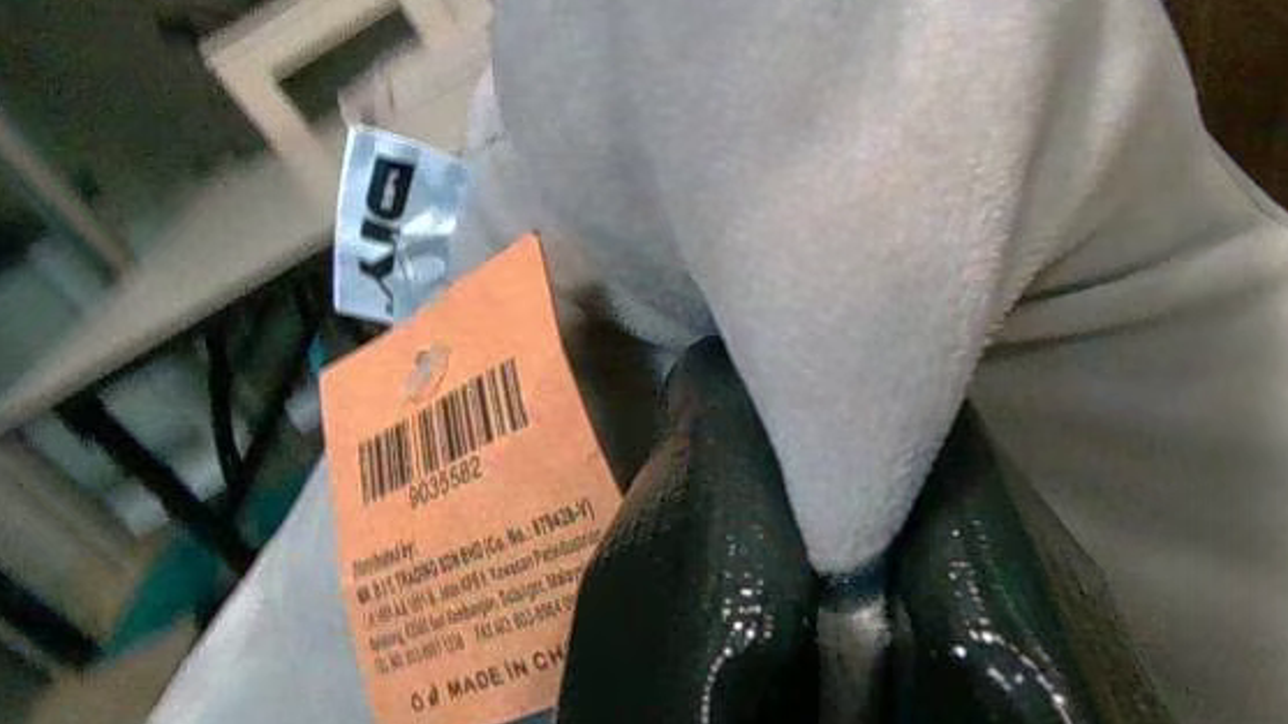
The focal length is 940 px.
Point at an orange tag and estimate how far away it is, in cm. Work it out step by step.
Location: (461, 519)
Edge pixels: (423, 310), (525, 716)
Apparent size = √((525 − 423)² + (716 − 310)²) = 419 px
Real size ≈ 5.0 cm
Depth = focal length × real size ÷ apparent size = 940 × 5.0 ÷ 419 = 11.2 cm
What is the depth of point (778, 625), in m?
0.06
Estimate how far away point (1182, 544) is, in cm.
10.5
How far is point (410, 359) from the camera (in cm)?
11.8
